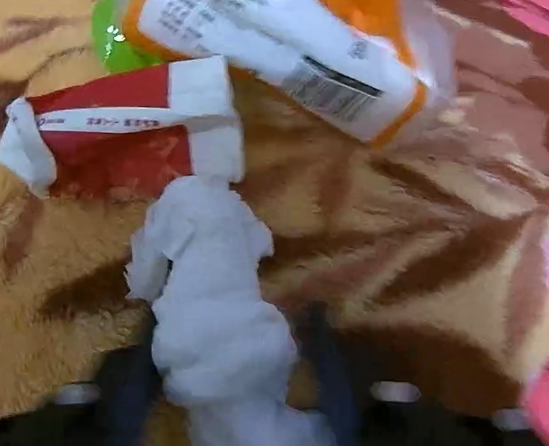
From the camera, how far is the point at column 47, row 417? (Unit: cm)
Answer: It's roughly 6.7 centimeters from the lens.
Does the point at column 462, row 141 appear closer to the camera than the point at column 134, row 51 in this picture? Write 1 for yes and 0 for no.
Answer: 0
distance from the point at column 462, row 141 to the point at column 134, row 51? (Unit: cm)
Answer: Best guess: 14.5 centimeters.
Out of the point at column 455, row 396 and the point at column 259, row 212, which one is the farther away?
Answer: The point at column 259, row 212 is the more distant one.
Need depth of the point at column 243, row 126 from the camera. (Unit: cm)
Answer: The camera is 15.4 centimeters from the point at column 243, row 126.
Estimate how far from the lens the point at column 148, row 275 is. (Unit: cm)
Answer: It's roughly 10.9 centimeters from the lens.
